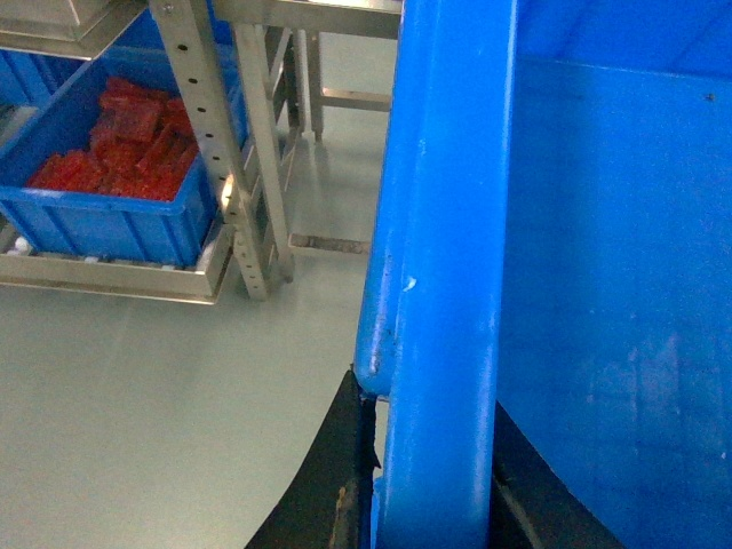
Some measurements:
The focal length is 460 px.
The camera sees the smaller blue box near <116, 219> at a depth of 80.2 cm.
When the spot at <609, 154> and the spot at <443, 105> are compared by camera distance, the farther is the spot at <609, 154>.
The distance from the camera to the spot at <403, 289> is 7.1 cm.
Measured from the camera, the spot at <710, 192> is 27.2 cm away.
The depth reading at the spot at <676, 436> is 22.6 cm.
